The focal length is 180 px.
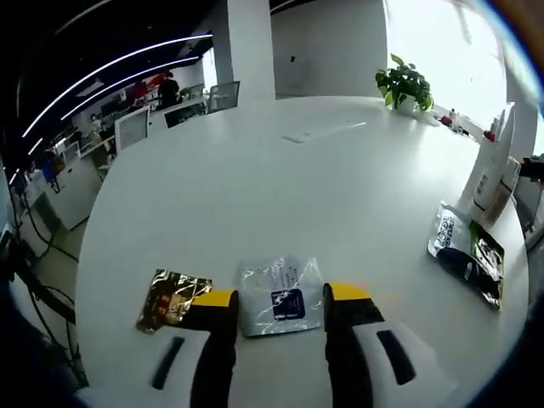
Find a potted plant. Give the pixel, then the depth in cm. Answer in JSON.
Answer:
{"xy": [405, 85], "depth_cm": 59.3}

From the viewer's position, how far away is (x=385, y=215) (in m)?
0.17

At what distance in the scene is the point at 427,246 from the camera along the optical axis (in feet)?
0.42

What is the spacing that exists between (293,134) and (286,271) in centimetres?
32.2

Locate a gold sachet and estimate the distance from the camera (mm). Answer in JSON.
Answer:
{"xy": [168, 297], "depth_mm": 113}

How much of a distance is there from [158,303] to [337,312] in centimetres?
13.5

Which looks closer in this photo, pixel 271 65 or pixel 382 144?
pixel 382 144

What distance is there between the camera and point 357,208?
18.2 centimetres

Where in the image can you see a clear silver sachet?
(281, 296)

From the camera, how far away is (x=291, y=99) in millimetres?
843

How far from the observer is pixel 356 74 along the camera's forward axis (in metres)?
1.87

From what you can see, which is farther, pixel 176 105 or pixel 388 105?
pixel 176 105

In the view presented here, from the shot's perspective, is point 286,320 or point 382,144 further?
point 382,144

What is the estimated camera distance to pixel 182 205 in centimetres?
20.6

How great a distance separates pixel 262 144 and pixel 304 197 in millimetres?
183

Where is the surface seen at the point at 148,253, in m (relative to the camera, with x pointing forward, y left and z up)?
(0.149, 0.134, -0.052)

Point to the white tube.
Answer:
[490,174]

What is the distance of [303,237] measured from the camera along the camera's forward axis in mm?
159

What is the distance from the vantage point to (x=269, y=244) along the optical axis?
0.16m

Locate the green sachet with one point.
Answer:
(466, 253)

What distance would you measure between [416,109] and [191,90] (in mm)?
3535

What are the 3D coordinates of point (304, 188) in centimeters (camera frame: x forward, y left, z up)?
(21.7, -3.5, 2.0)
